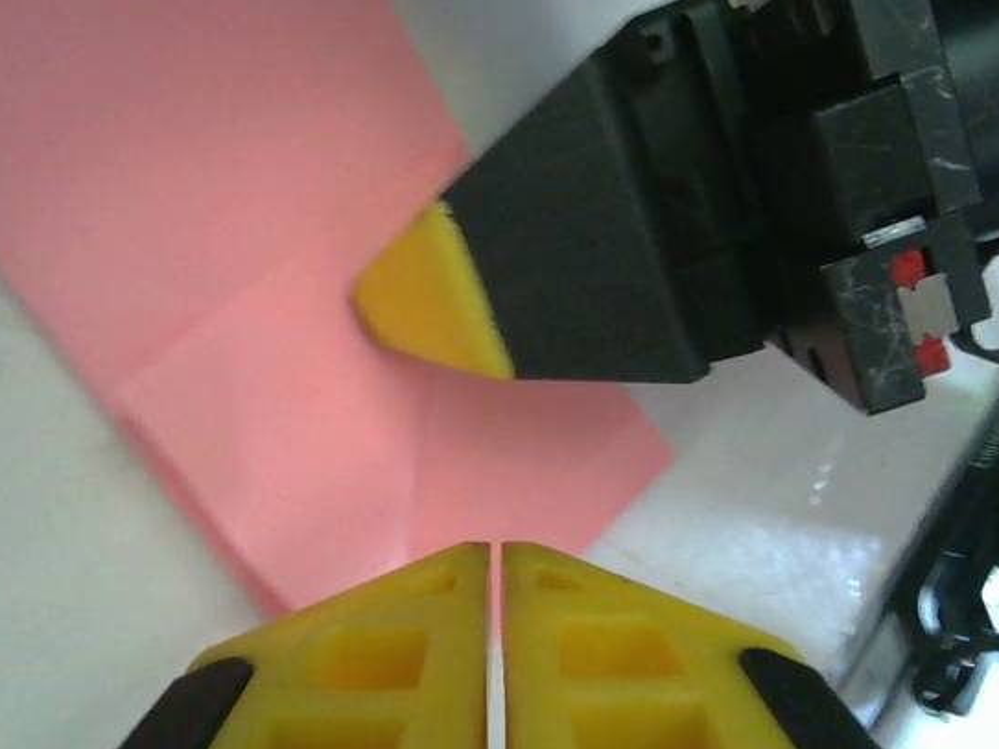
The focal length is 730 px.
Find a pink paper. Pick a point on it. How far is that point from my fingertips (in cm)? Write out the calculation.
Where the fingertips would meet: pixel (496, 578), depth ≈ 9.4 cm
Pink paper: pixel (164, 96), depth ≈ 13.8 cm
Forward = object depth − fingertip depth = 13.8 − 9.4 = 4.4 cm
Right of the fingertips ≈ -6.3 cm
Down from the fingertips ≈ -7.5 cm
Total distance = √(forward² + right² + down²) = √(4.4² + (-6.3)² + (-7.5)²) = 10.7 cm
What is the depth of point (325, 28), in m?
0.156
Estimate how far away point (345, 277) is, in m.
0.158
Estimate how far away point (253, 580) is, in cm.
14.5
